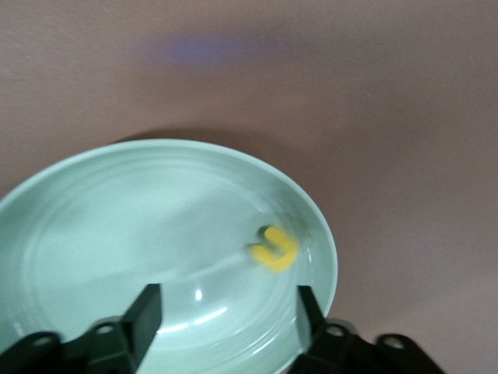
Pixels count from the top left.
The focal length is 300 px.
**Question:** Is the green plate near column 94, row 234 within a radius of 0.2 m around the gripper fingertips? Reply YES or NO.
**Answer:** YES

